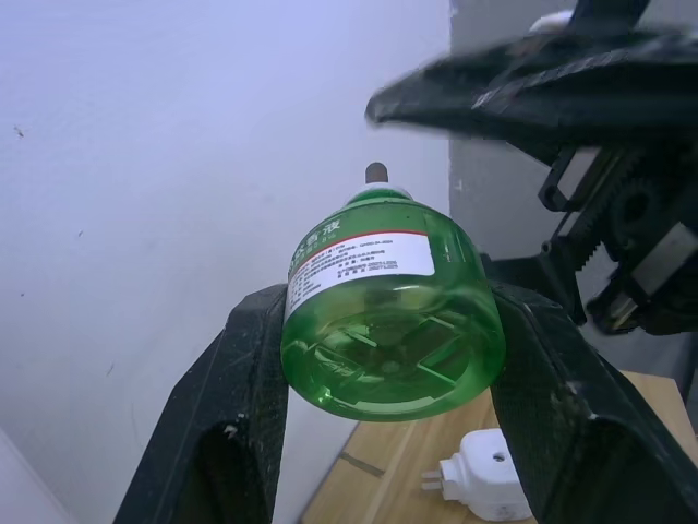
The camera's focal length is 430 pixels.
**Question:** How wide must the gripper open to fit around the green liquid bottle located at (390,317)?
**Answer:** ~4.6 centimeters.

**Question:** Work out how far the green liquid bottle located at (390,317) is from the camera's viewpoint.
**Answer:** ~7.0 centimeters.

